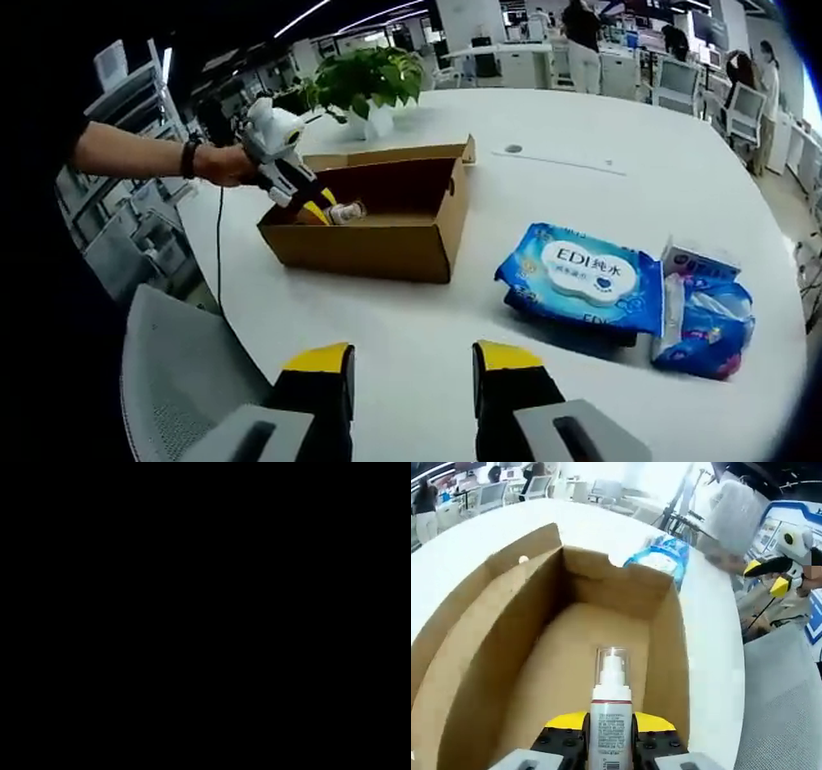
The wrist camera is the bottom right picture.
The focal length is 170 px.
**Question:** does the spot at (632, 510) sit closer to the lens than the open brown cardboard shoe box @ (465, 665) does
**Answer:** no

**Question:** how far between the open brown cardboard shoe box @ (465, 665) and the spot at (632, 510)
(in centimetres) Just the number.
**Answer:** 296.9

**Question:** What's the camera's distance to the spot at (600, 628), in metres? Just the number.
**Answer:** 0.238

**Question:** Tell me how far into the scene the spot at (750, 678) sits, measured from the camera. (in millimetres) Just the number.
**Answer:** 260

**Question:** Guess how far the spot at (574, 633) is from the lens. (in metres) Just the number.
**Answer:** 0.222

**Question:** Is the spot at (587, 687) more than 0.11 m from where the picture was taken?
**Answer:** yes

